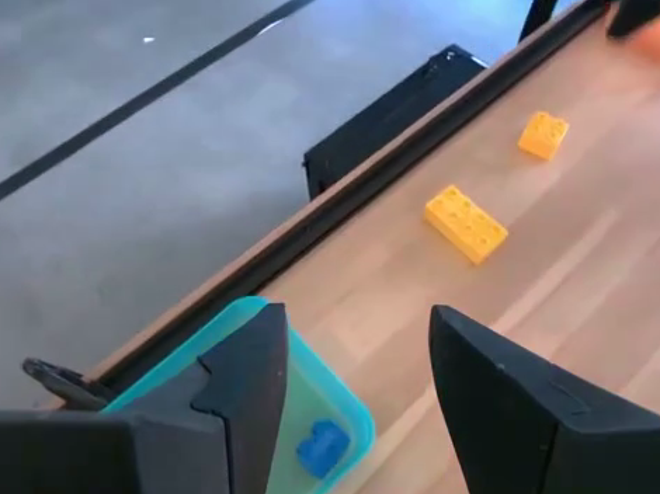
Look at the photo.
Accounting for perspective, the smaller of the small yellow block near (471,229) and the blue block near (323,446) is the blue block.
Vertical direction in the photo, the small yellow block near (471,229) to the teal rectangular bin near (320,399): down.
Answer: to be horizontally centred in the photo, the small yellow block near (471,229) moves left.
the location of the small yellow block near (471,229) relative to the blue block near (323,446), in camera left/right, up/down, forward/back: 4.9 inches right, 5.3 inches up and 4.2 inches forward
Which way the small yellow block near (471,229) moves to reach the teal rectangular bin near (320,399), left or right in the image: left.
